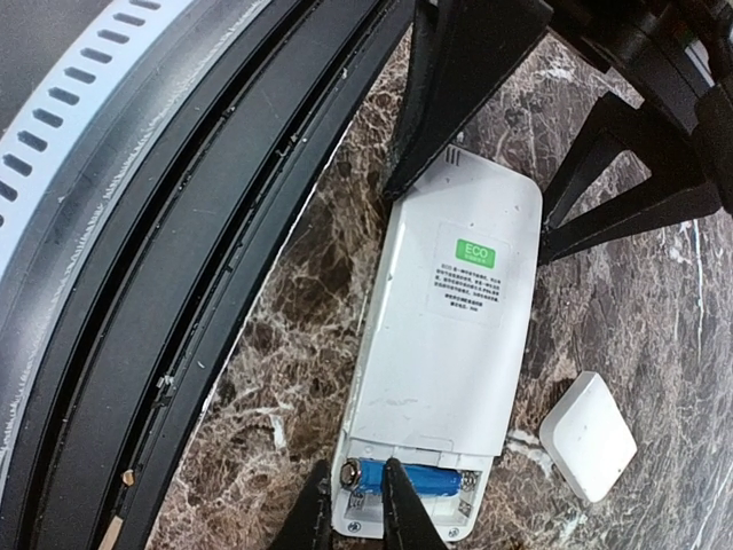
Determine whether point (668, 139) or point (505, 158) is closer to the camera.
Answer: Point (668, 139).
Determine whether point (530, 115) or point (565, 167) is closer to the camera.
Answer: Point (565, 167).
Determine whether point (349, 415) or point (347, 185) is closer to the camera.
Answer: Point (349, 415).
From where this photo was taken, how far away is point (143, 16)? I need it in centimeters. Round it.
Answer: Approximately 13cm.
